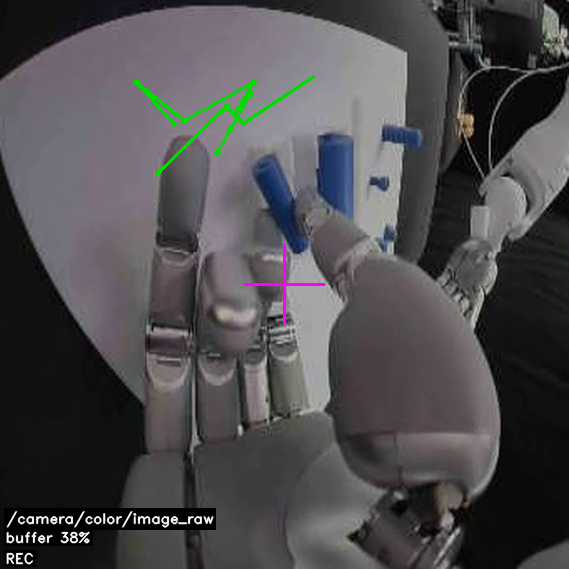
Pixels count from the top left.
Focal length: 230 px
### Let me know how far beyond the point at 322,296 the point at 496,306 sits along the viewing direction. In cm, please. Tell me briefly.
by 69.0 cm

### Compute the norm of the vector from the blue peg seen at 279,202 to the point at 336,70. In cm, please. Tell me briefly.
11.2 cm or so.

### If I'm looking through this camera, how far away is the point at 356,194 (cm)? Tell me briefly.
The point at 356,194 sits about 21.1 cm away.

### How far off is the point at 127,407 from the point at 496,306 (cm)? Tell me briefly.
I get 151.7 cm.

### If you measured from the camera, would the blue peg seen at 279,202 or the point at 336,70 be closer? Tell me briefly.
the blue peg seen at 279,202

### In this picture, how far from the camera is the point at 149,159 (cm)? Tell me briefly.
Roughly 8.5 cm from the viewpoint.

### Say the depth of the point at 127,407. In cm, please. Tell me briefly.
That's 10.8 cm.

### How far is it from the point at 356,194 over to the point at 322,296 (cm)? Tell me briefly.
Straight line: 8.9 cm.

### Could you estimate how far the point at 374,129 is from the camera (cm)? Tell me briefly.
I'd estimate 20.4 cm.

